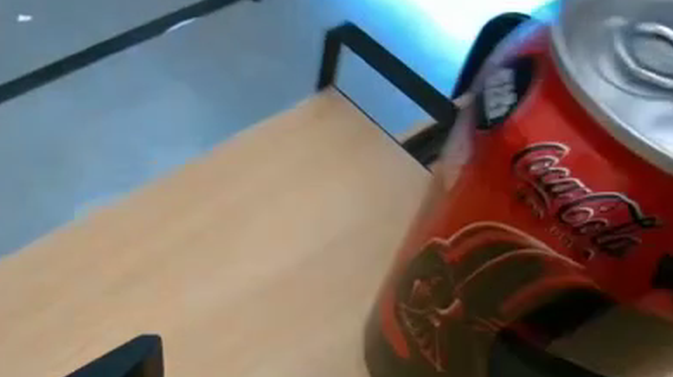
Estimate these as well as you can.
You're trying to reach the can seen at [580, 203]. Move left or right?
Right.
